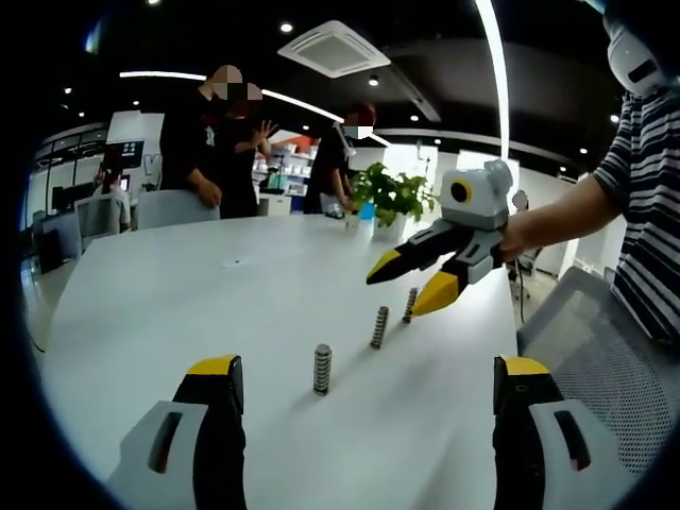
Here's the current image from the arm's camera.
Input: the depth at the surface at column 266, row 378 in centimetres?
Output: 19.7 cm
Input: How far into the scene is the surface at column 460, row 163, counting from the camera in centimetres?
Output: 421.9 cm
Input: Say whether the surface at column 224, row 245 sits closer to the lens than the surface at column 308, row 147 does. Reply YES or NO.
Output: YES
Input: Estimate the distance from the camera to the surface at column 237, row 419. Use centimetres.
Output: 6.1 cm
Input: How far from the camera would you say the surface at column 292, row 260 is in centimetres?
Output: 55.7 cm
